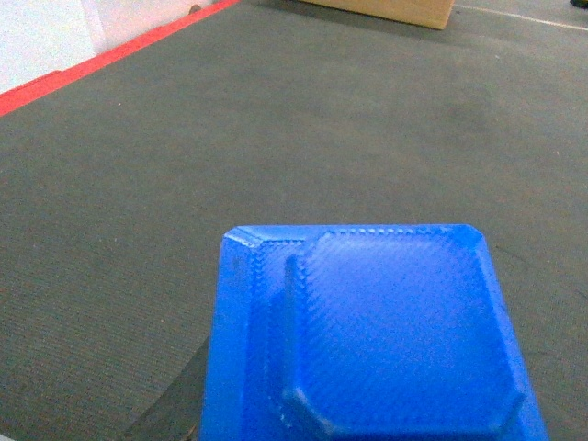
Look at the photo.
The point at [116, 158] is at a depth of 38.5 centimetres.
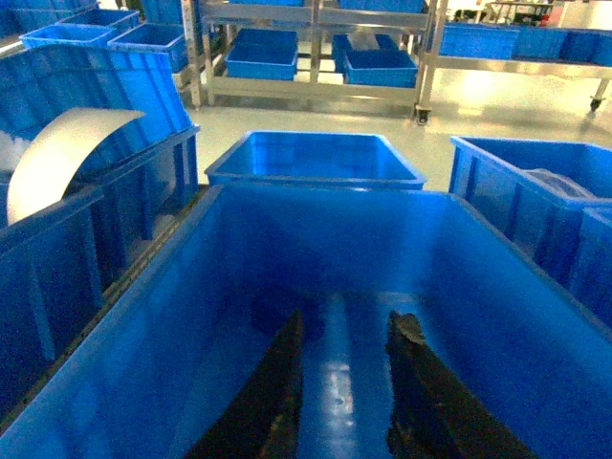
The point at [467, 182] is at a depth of 82.3 centimetres.
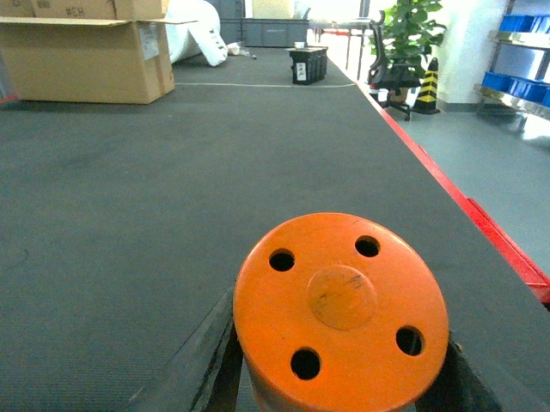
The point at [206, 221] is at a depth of 52.6 centimetres.
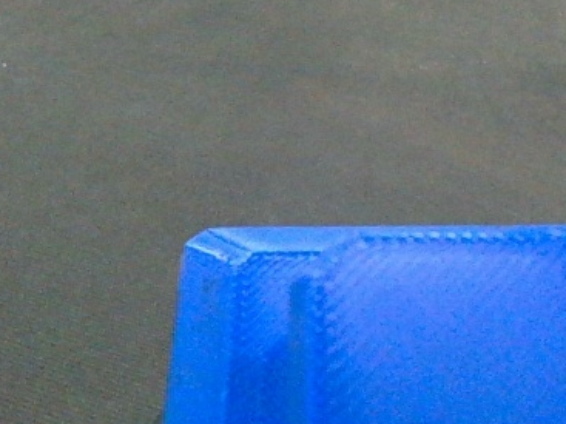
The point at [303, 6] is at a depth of 65.2 centimetres.
